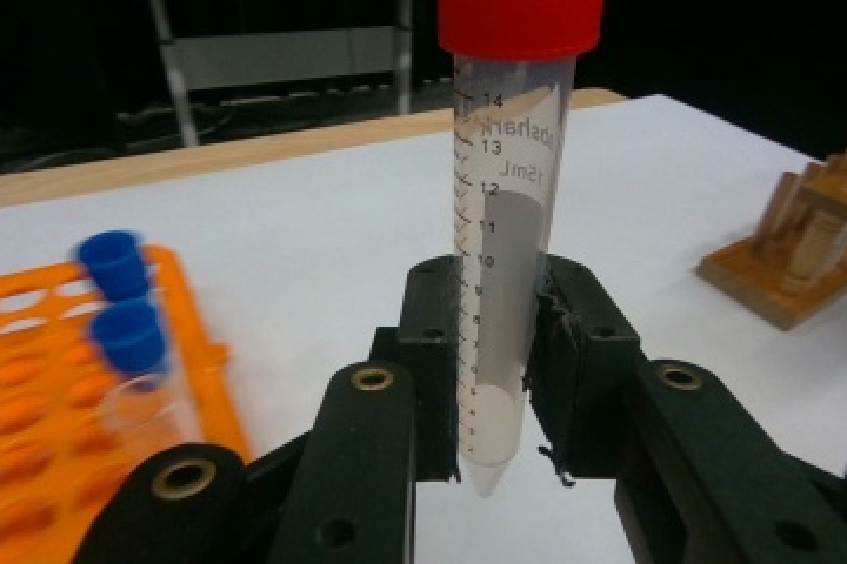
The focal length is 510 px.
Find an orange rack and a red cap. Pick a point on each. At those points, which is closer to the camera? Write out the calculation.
Orange rack: pixel (41, 466), depth ≈ 15.9 cm
Red cap: pixel (504, 29), depth ≈ 6.1 cm
Compare the depths: 6.1 < 15.9
Answer: red cap
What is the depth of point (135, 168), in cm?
43.9
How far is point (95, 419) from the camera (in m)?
0.174
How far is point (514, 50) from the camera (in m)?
0.062
